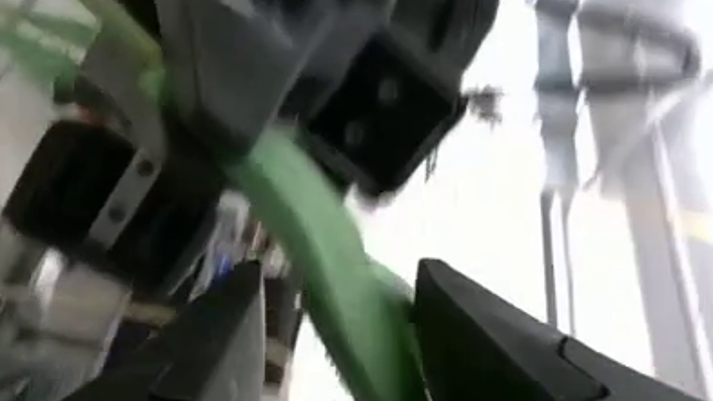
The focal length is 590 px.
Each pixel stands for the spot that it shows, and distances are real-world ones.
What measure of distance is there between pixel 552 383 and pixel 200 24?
8.4 cm

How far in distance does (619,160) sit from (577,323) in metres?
0.96

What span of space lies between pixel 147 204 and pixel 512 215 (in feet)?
13.14

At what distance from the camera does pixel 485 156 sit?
4553 millimetres

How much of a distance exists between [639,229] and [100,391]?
11.408 ft

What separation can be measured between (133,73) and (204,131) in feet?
0.08

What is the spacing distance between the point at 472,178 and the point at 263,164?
4.59 meters

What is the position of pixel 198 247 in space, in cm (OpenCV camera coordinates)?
(-5.3, 1.6, 19.2)

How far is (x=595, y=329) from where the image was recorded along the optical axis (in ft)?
10.43

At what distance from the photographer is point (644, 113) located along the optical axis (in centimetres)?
334.5

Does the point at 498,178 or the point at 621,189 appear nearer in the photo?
the point at 621,189

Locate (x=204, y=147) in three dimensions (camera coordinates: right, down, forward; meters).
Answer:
(-0.026, -0.009, 0.098)

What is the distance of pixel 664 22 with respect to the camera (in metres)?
3.33

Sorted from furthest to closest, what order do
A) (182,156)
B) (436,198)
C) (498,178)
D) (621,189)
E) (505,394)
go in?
(436,198)
(498,178)
(621,189)
(182,156)
(505,394)

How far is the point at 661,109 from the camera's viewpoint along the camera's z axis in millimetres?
3230

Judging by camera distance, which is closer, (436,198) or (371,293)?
(371,293)

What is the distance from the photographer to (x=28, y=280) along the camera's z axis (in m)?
2.90

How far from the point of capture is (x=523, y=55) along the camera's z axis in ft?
13.84

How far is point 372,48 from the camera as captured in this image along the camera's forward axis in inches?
7.41

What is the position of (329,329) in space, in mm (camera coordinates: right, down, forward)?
(-5, 21, 98)

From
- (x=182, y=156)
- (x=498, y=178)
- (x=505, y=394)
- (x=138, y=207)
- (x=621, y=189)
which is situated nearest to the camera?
(x=505, y=394)

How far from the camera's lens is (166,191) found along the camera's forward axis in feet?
0.61

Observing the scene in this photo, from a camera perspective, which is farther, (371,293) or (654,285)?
(654,285)
